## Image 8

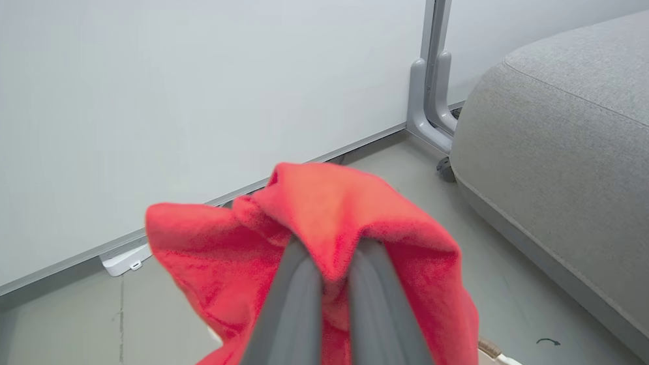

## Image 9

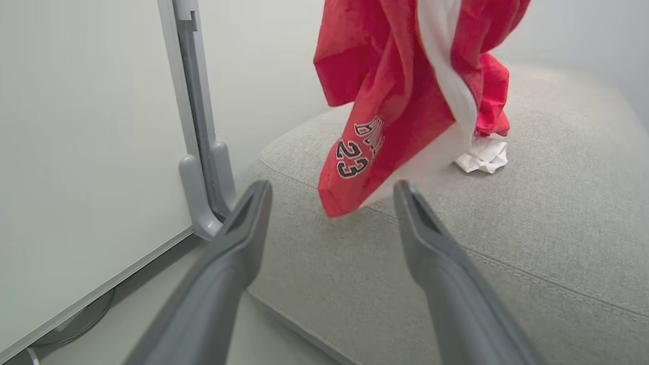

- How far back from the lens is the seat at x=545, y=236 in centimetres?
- 27.7 centimeters
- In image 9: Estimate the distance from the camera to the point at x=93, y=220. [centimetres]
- 52.8 centimeters
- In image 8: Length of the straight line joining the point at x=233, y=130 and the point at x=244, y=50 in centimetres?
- 14.8 centimeters
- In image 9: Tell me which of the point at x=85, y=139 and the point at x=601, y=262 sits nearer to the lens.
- The point at x=601, y=262
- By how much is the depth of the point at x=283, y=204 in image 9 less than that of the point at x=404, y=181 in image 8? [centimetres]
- 36.1 centimeters
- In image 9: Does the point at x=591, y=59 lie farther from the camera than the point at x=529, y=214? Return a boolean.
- True
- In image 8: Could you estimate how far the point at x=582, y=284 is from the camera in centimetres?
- 42.1 centimeters
